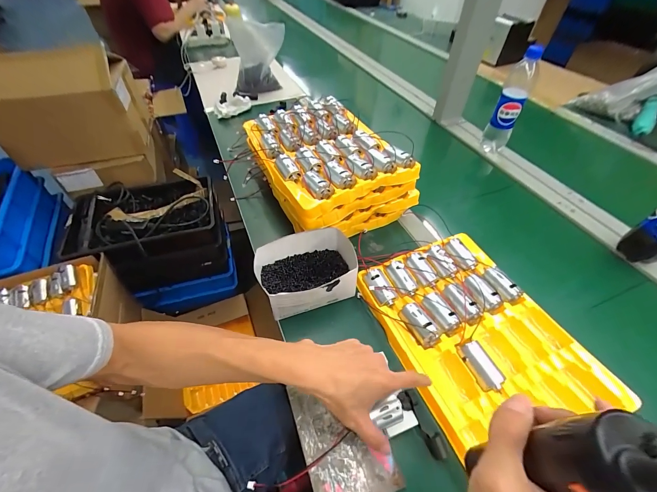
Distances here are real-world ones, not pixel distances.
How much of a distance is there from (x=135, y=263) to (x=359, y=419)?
2.634 feet

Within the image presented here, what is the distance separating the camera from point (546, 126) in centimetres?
97.5

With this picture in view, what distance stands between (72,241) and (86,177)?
21.2 centimetres

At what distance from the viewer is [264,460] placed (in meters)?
0.454

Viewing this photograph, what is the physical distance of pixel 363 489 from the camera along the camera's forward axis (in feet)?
1.047

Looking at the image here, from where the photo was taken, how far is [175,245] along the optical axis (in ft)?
2.775

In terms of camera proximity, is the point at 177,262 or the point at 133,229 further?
the point at 177,262

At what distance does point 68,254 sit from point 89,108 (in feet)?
1.288

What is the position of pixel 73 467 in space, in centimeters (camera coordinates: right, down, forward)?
(-19.4, 16.9, 22.2)

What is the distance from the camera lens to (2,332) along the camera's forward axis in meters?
0.222

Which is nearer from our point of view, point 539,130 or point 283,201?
point 283,201

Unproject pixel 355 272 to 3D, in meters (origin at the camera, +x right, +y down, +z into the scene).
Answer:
(0.041, 0.040, 0.437)

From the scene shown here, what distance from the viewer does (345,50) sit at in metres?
1.268

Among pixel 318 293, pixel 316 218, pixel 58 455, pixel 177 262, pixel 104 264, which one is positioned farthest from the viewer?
pixel 177 262

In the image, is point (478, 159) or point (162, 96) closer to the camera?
point (478, 159)

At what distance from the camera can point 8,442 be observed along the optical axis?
0.180 metres

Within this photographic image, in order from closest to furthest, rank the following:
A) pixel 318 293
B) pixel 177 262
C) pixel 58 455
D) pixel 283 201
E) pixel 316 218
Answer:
pixel 58 455, pixel 318 293, pixel 316 218, pixel 283 201, pixel 177 262

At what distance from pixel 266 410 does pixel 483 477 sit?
43.2 centimetres

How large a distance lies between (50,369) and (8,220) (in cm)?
81.7

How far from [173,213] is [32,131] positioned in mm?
396

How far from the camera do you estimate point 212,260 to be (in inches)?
37.78

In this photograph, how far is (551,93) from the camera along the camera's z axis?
1.287 meters

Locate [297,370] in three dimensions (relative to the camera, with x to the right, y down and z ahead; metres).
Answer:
(-0.032, 0.127, 0.295)
